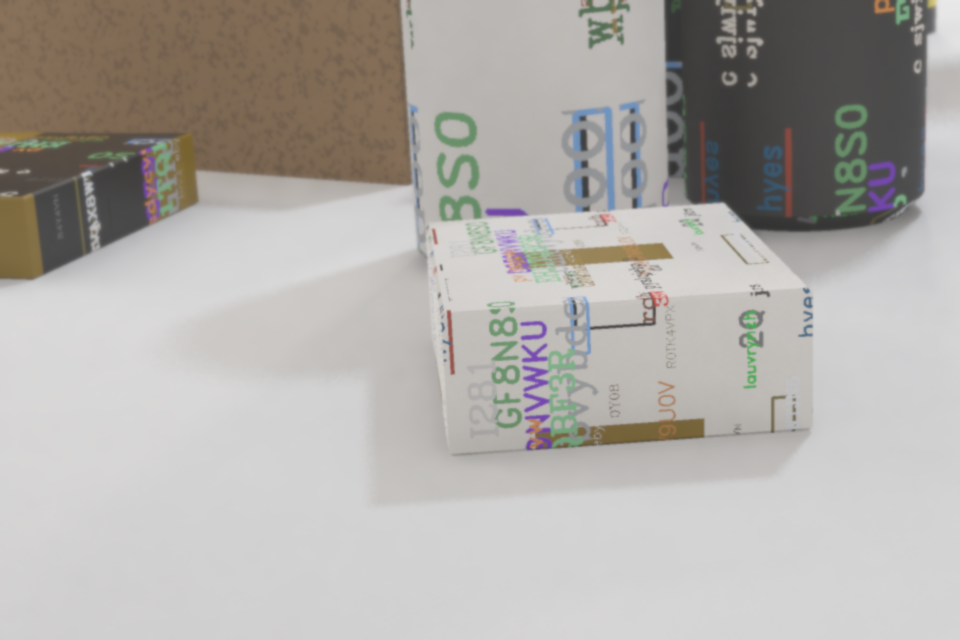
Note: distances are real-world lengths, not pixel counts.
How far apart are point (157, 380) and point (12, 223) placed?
0.123 metres

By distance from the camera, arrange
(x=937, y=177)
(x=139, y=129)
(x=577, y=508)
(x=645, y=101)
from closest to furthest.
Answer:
(x=577, y=508) < (x=645, y=101) < (x=937, y=177) < (x=139, y=129)

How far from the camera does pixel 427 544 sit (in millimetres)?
302

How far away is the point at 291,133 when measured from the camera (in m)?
0.635

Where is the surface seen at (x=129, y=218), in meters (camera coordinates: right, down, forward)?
(-0.114, -0.033, 0.557)

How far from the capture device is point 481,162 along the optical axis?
46.5 cm

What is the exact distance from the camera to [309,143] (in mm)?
632

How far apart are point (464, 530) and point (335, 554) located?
0.024 m

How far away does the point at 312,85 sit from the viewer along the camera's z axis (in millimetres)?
624

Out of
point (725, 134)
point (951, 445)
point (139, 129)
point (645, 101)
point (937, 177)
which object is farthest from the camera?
point (139, 129)

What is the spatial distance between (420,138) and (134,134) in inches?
6.21

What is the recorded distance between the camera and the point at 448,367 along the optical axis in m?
0.338

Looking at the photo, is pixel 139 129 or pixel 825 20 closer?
pixel 825 20

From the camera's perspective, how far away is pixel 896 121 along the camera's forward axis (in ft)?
1.658

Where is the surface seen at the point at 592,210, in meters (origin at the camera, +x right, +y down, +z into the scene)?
(0.031, -0.030, 0.467)

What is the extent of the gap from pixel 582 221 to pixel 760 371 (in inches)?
3.12

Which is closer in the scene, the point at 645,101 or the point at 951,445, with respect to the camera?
the point at 951,445

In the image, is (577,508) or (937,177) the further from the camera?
(937,177)

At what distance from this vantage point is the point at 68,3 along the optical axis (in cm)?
67.8

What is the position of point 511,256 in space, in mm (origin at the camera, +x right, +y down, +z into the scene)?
(7, -14, 377)

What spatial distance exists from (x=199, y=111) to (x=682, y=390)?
0.359 m

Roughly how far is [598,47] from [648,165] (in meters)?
0.039

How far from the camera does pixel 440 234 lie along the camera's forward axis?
40.2cm
